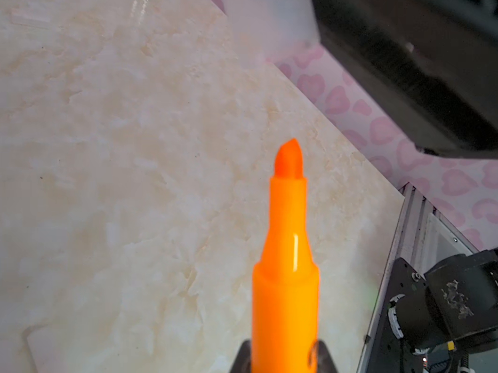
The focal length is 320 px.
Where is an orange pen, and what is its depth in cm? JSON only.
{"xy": [297, 332], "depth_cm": 6.6}
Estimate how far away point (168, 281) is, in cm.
29.9
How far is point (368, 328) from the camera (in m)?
0.397
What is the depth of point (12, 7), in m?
0.370
